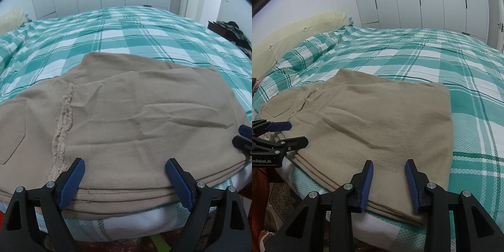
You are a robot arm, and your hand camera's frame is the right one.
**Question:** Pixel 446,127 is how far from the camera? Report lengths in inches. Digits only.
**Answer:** 4.9

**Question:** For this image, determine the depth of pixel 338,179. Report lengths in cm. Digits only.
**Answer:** 11.1

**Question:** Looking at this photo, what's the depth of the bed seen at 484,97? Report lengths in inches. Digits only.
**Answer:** 6.8

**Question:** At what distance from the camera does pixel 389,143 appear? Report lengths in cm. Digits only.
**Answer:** 13.0

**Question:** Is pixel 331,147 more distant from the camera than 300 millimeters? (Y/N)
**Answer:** N

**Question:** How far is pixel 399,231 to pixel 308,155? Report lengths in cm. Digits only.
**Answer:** 14.2

